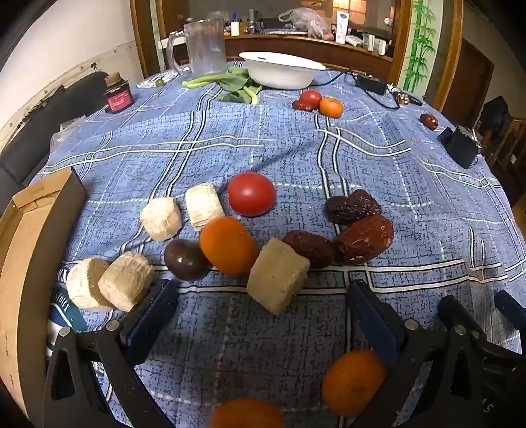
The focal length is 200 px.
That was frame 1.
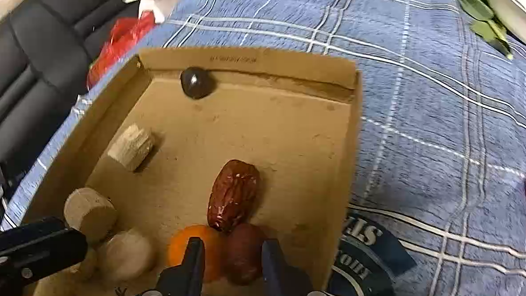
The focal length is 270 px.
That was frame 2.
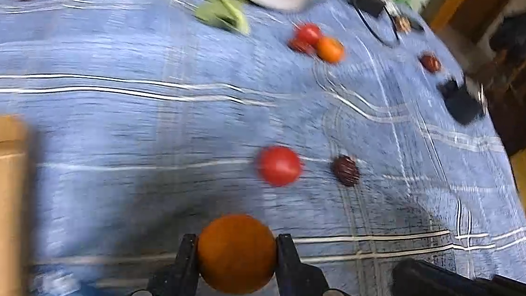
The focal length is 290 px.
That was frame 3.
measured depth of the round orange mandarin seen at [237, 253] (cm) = 10.5
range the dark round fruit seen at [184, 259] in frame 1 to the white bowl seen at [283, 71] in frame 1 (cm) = 29.6
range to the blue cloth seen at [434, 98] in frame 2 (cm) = 17.4
